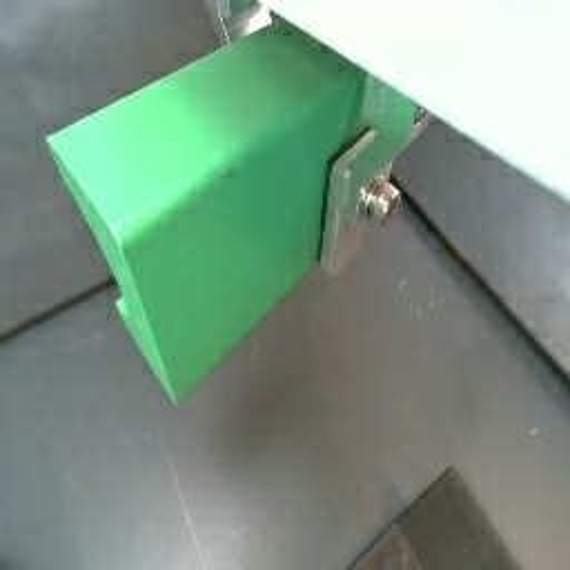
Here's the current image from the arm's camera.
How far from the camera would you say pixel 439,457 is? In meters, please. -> 0.220
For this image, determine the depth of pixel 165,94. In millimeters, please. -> 99
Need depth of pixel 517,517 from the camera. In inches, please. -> 8.1
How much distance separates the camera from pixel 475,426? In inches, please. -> 9.0
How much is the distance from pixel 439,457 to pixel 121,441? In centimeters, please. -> 20.2
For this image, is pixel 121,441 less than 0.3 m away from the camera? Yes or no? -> yes
